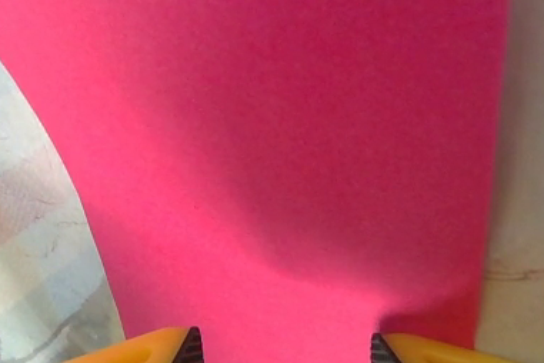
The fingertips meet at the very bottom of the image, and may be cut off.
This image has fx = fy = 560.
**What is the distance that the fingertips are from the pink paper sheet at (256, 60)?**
I estimate 50 millimeters.

